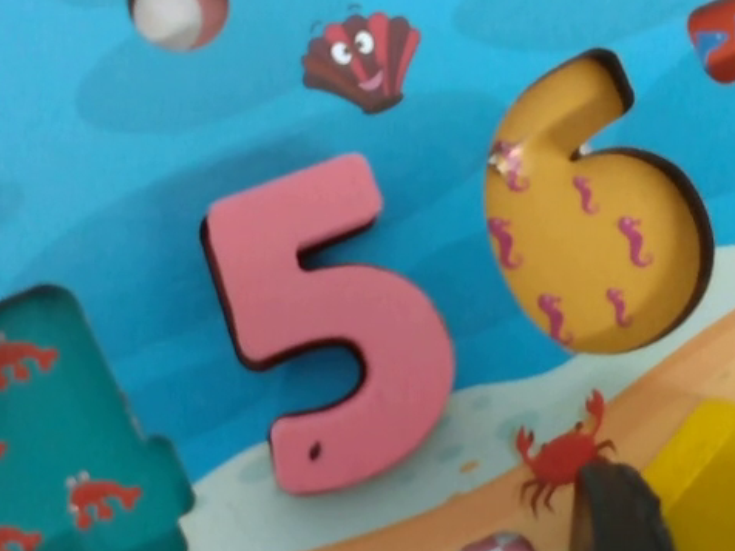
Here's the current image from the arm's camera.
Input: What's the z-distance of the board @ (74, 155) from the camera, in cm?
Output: 11.5 centimeters
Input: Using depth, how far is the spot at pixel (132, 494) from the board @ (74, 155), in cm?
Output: 4.1 centimeters
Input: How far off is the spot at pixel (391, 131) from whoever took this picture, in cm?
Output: 12.1 centimeters
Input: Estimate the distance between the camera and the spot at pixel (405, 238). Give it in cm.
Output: 11.9 centimeters
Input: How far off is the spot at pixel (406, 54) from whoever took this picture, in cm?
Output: 12.2 centimeters
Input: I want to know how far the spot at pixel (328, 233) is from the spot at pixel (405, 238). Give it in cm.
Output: 1.2 centimeters
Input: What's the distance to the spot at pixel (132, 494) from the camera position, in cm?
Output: 11.4 centimeters
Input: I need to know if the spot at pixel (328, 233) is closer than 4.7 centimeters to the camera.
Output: No
